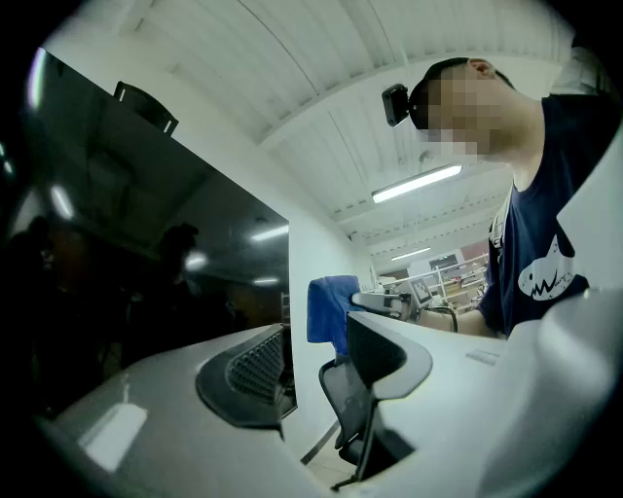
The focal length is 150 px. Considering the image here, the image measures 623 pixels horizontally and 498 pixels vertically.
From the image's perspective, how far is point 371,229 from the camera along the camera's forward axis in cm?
314.6

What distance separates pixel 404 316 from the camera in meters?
0.238

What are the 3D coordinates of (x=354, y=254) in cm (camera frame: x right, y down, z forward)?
(88.4, 19.5, 309.6)

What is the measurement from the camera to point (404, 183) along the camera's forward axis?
1413mm

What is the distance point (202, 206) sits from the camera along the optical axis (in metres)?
0.296

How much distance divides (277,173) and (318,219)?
0.849 m

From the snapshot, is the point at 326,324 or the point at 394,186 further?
the point at 394,186

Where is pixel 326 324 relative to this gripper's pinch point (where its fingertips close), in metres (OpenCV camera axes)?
(0.015, 0.091, 0.137)

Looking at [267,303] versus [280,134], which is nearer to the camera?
[267,303]

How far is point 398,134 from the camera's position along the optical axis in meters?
1.250

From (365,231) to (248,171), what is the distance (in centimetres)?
276.7

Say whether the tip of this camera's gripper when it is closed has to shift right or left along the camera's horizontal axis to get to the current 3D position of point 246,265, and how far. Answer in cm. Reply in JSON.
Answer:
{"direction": "left", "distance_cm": 19.1}

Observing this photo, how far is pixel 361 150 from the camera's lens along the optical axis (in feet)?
4.801

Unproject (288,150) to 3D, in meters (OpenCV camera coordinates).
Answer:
(-0.273, -1.033, 1.417)

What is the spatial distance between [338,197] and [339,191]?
5.76 inches

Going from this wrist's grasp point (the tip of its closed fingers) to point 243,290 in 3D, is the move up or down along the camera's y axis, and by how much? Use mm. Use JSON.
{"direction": "down", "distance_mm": 63}

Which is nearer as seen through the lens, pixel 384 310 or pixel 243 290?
pixel 384 310

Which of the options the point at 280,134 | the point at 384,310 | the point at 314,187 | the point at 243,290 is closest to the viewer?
the point at 384,310

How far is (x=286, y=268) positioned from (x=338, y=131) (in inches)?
58.32

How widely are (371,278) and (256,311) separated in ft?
9.385

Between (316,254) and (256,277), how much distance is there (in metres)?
1.301

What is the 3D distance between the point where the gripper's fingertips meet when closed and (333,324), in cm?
15.8

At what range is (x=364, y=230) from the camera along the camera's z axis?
316.4cm

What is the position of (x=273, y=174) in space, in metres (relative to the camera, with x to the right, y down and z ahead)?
(-0.402, -0.699, 1.338)

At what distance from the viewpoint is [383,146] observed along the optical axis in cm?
140.1

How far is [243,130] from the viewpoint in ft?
3.516

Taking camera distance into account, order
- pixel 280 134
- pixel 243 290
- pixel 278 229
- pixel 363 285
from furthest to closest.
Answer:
1. pixel 363 285
2. pixel 280 134
3. pixel 278 229
4. pixel 243 290
